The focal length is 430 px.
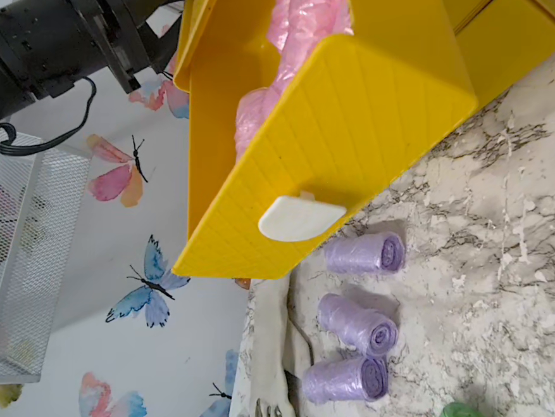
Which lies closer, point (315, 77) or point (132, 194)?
point (315, 77)

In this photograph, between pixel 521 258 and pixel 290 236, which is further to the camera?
pixel 521 258

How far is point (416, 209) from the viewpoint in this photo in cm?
38.9

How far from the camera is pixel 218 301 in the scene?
810 millimetres

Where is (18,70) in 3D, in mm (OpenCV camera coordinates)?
(-162, -83, 315)

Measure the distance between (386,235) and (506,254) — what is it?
0.12 m

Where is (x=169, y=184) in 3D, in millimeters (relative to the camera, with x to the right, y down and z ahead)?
(-179, -40, 797)

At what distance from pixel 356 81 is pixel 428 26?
45 mm

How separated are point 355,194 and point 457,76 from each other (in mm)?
70

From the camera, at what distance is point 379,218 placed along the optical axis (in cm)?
44.3

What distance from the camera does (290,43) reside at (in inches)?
8.77

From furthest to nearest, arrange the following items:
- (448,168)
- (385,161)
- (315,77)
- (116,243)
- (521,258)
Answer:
(116,243) > (448,168) > (521,258) > (385,161) > (315,77)

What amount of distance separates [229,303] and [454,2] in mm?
660

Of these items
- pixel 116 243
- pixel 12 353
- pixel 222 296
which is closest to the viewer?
pixel 12 353

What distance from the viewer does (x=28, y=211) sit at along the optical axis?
1.852ft

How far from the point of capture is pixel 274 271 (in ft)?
0.90

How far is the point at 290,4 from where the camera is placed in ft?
0.74

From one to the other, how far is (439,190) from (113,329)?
59.0 cm

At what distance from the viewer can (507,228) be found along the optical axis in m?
0.29

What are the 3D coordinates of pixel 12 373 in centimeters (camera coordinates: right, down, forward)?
(-28.4, 17.1, 54.0)

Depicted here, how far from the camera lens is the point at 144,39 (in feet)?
1.14

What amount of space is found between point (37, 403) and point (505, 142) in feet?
2.40

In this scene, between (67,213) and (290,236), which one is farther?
(67,213)
